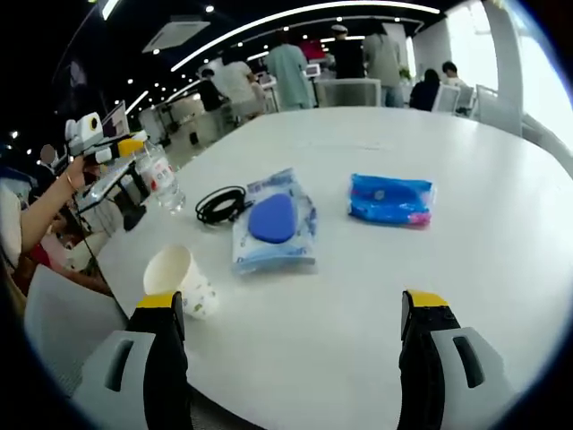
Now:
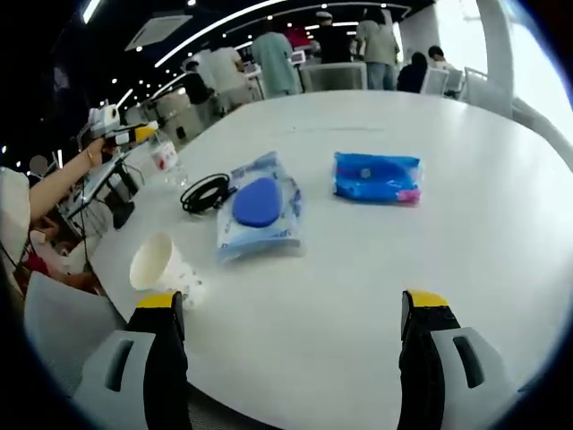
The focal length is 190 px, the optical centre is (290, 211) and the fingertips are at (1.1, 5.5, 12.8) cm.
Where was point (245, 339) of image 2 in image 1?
[256, 350]
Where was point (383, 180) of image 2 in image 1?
[396, 203]
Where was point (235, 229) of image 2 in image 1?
[251, 244]
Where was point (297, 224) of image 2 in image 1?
[313, 242]
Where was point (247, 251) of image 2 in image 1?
[263, 266]
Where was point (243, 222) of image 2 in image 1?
[260, 237]
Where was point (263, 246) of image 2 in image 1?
[279, 263]
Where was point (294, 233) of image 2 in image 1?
[309, 251]
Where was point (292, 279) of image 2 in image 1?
[305, 296]
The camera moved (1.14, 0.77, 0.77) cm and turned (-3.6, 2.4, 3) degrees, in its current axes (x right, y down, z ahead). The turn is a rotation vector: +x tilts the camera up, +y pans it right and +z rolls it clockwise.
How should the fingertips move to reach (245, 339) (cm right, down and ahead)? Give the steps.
Match in image 1: (256, 350)
Lens distortion: too large to triangulate
Estimated depth ~ 15.2 cm
Right of the camera ~ -4.4 cm
Down from the camera ~ 12.6 cm
From the fingertips = (right, down, depth) - fingertips = (-4.4, 12.6, 15.2) - (1.1, 5.5, 12.8) = (-5.5, 7.1, 2.4) cm
Between the fingers? no
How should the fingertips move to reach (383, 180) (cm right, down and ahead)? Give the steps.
Match in image 1: (396, 203)
Lens distortion: too large to triangulate
Estimated depth ~ 24.8 cm
Right of the camera ~ 13.4 cm
Down from the camera ~ -4.5 cm
From the fingertips = (right, down, depth) - fingertips = (13.4, -4.5, 24.8) - (1.1, 5.5, 12.8) = (12.3, -10.0, 12.0) cm
Between the fingers? no
